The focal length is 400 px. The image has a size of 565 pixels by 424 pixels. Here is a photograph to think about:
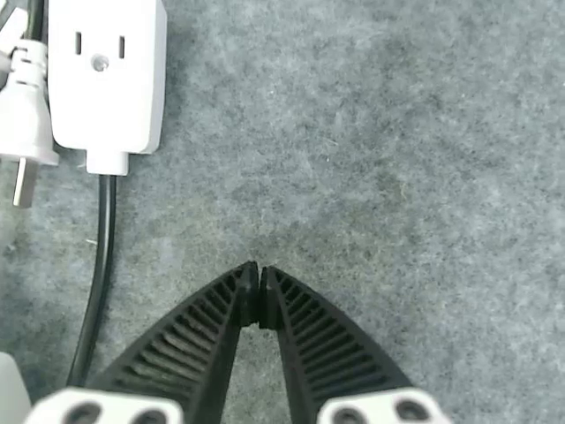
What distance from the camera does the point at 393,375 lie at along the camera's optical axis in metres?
0.085

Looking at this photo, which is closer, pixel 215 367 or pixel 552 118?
pixel 215 367

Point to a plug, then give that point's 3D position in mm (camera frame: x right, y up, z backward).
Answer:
[26,106], at (-85, 34, -136)

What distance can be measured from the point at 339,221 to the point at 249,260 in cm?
3.5

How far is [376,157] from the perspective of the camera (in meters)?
0.146

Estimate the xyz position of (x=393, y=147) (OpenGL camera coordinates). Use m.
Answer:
(0.042, 0.022, -0.147)

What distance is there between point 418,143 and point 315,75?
0.148 feet

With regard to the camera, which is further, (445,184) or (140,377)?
(445,184)

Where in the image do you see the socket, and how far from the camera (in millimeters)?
(108,75), 129 millimeters

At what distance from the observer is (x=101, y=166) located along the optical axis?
135 mm

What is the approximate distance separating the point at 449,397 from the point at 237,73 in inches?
5.55

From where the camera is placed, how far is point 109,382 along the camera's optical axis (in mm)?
81

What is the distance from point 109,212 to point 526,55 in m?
0.168

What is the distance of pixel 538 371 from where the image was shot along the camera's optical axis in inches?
5.91

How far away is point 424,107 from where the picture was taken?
150mm

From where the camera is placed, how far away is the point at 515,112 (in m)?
0.154

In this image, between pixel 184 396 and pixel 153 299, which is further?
pixel 153 299

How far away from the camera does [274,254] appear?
0.143 meters

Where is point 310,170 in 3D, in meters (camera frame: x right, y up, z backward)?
(0.012, 0.013, -0.144)
